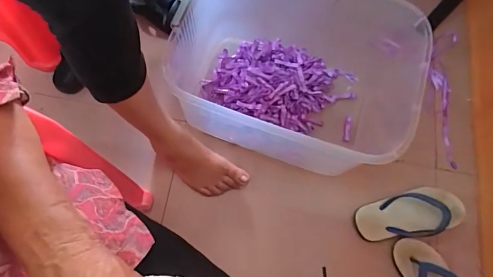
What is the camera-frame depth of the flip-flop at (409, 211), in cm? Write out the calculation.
Opposite edges: (355, 229), (462, 202)
Real size across the line of sight ≈ 24.0 cm
Size in pixels = √((462 - 355)² + (229 - 202)²) = 110 px
Focal length ≈ 370 px
Depth = focal length · real size / size in pixels = 370 · 24.0 / 110 = 80.7 cm
